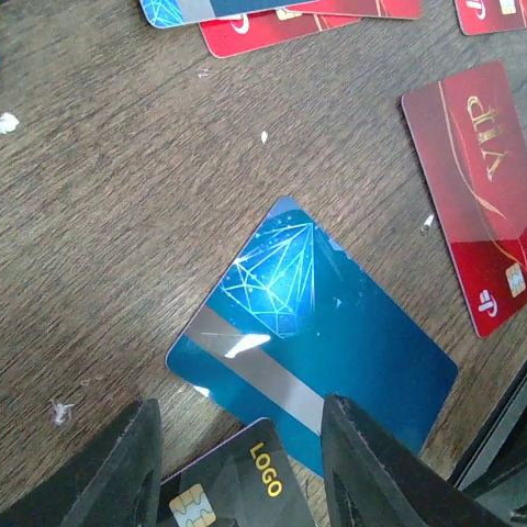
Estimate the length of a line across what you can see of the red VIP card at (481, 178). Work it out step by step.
Physical size ≈ 8.5 cm
Edge pixels: (448, 77), (524, 305)
Size in pixels = sqrt((524 - 448)^2 + (305 - 77)^2) = 240 px
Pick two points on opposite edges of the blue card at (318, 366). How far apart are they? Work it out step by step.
Physical size ≈ 4.9 cm
Edge pixels: (277, 425), (377, 285)
Size in pixels = sqrt((377 - 277)^2 + (425 - 285)^2) = 172 px
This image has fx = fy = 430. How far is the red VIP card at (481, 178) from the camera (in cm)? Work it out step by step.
Distance from the camera = focal length * physical size / size in pixels = 430 * 8.5 / 240 = 15.2 cm
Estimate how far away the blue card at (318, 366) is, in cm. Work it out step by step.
Distance from the camera = focal length * physical size / size in pixels = 430 * 4.9 / 172 = 12.2 cm
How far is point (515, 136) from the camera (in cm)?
15.6
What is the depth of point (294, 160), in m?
0.116
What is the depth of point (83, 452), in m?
0.067
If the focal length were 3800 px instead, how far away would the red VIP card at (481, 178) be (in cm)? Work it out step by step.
Distance from the camera = focal length * physical size / size in pixels = 3800 * 8.5 / 240 = 134.6 cm
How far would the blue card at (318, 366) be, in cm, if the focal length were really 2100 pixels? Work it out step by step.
Distance from the camera = focal length * physical size / size in pixels = 2100 * 4.9 / 172 = 59.8 cm
